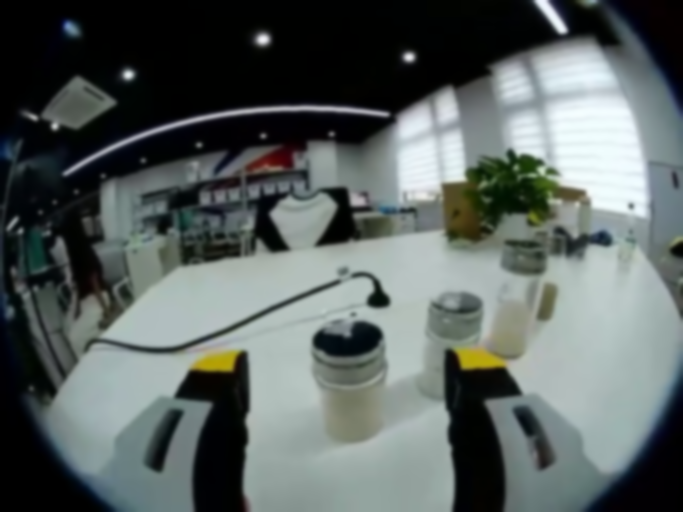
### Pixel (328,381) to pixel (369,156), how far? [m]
~5.39 metres

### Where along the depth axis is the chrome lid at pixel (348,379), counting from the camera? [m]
~0.11 metres

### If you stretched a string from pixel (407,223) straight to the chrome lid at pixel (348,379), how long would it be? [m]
~2.59 metres

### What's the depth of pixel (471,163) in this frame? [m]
~2.38 metres

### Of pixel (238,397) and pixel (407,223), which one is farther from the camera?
pixel (407,223)

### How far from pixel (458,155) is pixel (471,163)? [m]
~0.28 metres

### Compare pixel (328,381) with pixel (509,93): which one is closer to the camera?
pixel (328,381)

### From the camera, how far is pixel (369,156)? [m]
~4.93 metres

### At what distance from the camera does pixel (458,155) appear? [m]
~2.57 metres

